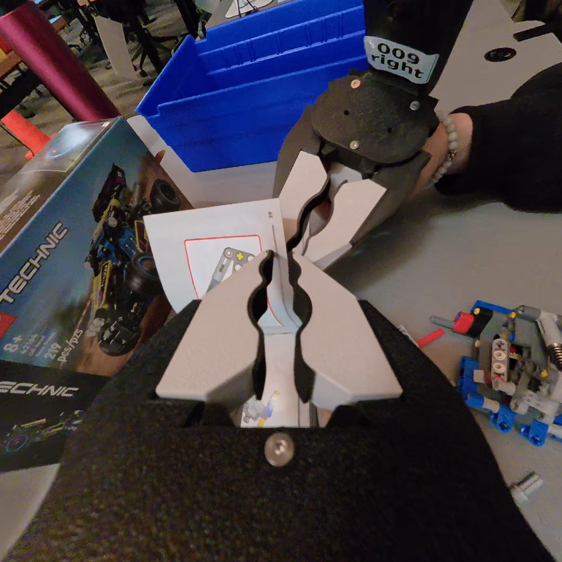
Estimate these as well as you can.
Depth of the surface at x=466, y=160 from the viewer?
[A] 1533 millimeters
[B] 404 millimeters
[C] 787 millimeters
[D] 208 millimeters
[D] 208 millimeters
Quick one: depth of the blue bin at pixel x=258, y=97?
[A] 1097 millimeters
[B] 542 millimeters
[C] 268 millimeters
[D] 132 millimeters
[C] 268 millimeters
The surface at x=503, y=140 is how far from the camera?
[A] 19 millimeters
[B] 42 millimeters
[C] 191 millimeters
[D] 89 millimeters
[C] 191 millimeters
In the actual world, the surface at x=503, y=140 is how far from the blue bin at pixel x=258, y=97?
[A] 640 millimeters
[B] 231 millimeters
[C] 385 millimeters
[B] 231 millimeters
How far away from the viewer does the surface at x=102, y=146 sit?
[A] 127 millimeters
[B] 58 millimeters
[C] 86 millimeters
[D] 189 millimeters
[D] 189 millimeters
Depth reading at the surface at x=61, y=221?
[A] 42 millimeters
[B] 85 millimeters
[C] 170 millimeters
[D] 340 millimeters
[C] 170 millimeters
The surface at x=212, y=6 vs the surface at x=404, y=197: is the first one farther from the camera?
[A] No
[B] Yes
[B] Yes
